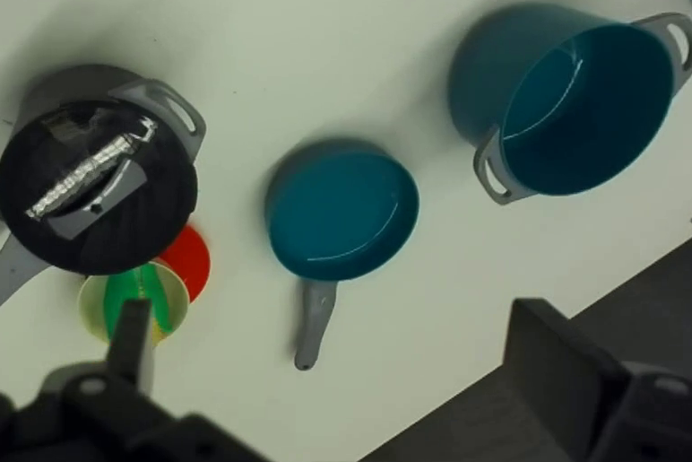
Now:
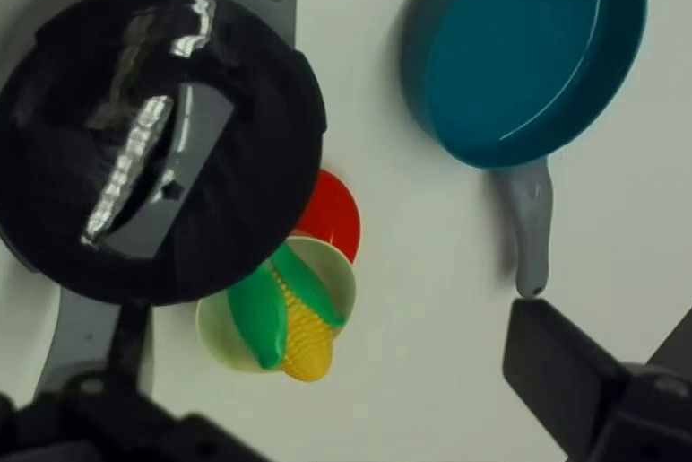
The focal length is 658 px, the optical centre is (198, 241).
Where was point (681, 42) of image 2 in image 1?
[442, 251]
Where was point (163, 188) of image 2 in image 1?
[92, 205]
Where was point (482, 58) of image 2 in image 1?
[317, 209]
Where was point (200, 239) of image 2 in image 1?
[101, 241]
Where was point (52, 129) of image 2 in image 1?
[48, 151]
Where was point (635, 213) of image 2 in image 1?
[387, 347]
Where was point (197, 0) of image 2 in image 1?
[147, 120]
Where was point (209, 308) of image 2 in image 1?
[91, 289]
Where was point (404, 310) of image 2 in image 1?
[217, 349]
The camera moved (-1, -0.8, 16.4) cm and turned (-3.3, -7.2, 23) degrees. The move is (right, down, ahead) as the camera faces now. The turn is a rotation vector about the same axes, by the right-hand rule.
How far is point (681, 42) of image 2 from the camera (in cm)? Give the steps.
Match in image 1: (442, 251)
Lens distortion: small
With the camera's turn undone = (442, 251) rotated by (3.3, 7.2, -23) degrees = (516, 94)
Parallax in x = 516 − 681 = -165 px
Pixels from centre = 516 − 198 = 318 px
Depth = (focal length × move right − pixels from centre × move ahead) ÷ parallax = (658 × (-1) − 318 × 16.4) ÷ (-165) = (-658 − 5215.2) ÷ (-165) = -5873.2 ÷ (-165) = 35.6 cm
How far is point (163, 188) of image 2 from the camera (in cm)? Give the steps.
Match in image 1: (92, 205)
Lens distortion: small
With the camera's turn undone = (92, 205) rotated by (3.3, 7.2, -23) degrees = (160, 196)
Parallax in y = 196 − 188 = 8 px, too small to triangulate
Estimated depth ≈ 20.4 cm
